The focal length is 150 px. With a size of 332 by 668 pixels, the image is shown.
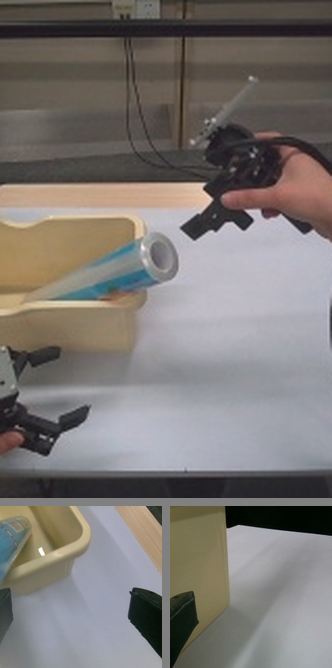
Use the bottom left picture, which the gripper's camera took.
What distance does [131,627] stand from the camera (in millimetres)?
331

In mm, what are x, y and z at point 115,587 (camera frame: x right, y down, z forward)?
(78, 1, 353)

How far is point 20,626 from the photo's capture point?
0.30 metres

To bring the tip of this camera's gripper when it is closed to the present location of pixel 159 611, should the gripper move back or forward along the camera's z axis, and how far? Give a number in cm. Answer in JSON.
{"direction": "back", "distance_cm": 3.1}

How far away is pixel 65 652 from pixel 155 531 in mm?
393

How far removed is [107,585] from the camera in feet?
1.15

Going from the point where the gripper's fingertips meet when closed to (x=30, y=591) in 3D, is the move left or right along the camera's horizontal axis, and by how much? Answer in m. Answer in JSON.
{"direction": "left", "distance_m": 0.100}

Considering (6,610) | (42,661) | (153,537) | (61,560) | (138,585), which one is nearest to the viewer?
(6,610)

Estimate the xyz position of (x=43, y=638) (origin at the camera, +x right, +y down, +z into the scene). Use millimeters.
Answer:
(-79, 109, 302)

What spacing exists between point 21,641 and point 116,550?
30.9cm

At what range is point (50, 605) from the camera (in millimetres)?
323

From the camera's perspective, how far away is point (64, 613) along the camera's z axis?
0.32 metres

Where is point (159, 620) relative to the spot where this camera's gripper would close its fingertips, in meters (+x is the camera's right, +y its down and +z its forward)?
(0.049, 0.011, -0.031)

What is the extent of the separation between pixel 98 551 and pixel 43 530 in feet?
0.49

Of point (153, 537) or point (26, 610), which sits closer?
point (26, 610)

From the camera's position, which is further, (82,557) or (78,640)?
(82,557)

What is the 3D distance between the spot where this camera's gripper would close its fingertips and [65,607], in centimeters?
21.9

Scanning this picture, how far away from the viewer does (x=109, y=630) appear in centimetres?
32.4

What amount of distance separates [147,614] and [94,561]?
28.6 cm

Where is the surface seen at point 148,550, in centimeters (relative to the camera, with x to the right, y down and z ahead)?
(17.3, -9.6, 41.2)

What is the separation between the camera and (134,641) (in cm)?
32.3

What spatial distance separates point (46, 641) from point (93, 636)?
99 mm

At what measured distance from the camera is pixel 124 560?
1.229 feet

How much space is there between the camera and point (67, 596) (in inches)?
13.12

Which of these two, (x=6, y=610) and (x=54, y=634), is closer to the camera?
(x=6, y=610)

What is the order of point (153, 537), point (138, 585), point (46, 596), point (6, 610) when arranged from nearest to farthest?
point (6, 610), point (46, 596), point (138, 585), point (153, 537)

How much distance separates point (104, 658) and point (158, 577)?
8.66 inches
